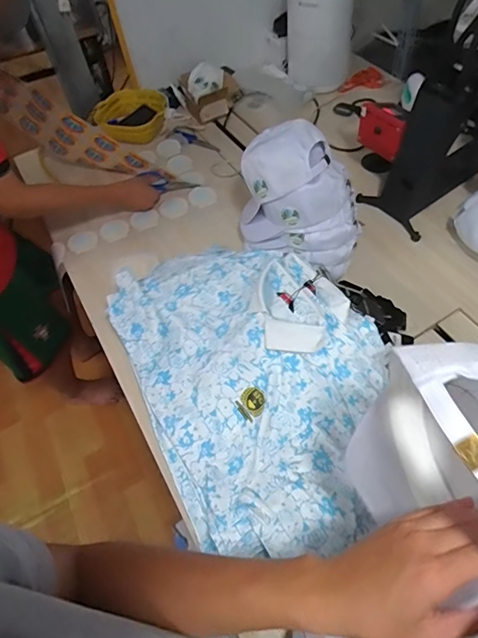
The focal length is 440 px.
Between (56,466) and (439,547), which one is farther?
(56,466)

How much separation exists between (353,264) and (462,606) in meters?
0.826

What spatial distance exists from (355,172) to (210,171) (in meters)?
0.407

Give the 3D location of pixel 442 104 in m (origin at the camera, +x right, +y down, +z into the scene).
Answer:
(0.417, -0.438, 0.864)

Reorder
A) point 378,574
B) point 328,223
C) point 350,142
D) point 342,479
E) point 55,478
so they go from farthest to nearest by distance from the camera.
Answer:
1. point 55,478
2. point 350,142
3. point 328,223
4. point 342,479
5. point 378,574

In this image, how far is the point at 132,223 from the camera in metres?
1.113

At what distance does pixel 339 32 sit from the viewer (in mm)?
1243

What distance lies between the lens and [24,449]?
63.01 inches

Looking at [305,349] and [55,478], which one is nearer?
[305,349]

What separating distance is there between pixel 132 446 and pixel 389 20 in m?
1.753

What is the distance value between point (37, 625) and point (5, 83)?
103.8 centimetres

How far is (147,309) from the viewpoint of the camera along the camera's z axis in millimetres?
850

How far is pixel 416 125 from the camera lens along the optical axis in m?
0.900

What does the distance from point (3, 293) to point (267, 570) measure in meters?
0.918

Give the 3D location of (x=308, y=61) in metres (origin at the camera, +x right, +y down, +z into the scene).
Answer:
(0.211, -0.784, 1.298)

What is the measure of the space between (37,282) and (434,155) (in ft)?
3.500

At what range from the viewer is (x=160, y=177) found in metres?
1.096

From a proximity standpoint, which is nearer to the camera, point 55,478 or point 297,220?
point 297,220

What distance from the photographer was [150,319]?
84.8 centimetres

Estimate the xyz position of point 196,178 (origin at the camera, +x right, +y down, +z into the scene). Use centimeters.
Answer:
(-11.5, -37.9, 118.2)

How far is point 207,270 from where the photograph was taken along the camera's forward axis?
892 millimetres

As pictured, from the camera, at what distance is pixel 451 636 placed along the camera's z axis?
0.325m

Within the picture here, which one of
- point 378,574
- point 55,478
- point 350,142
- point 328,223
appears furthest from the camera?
point 55,478
